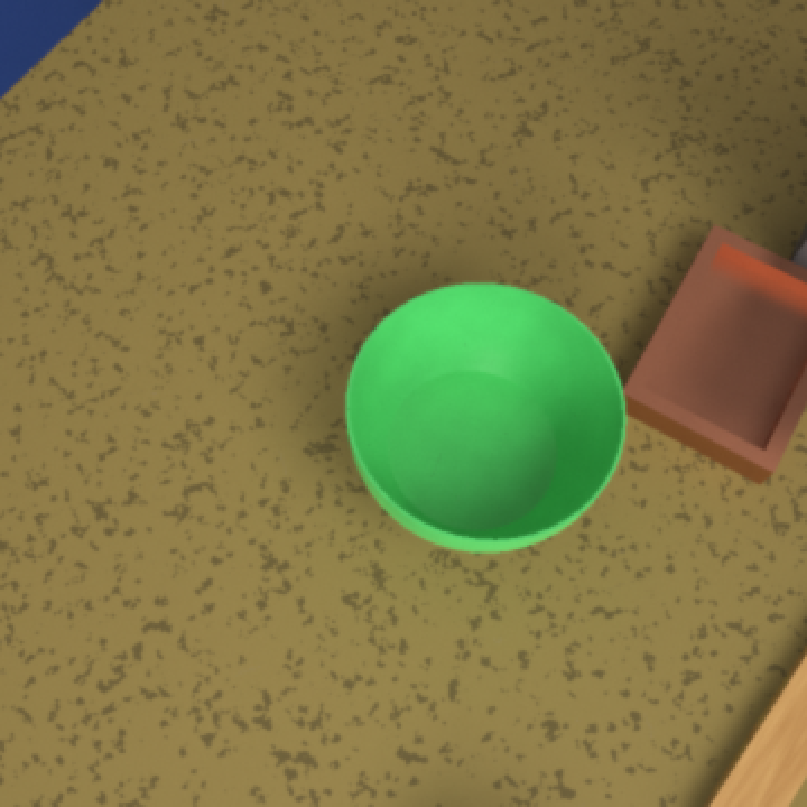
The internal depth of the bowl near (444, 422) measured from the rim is 4.1 cm.
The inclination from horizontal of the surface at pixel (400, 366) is 60 deg.
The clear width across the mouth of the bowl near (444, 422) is 9.1 cm.
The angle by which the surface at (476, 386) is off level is 0 deg.
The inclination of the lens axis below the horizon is 68 deg.
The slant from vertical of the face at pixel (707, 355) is 90 deg.
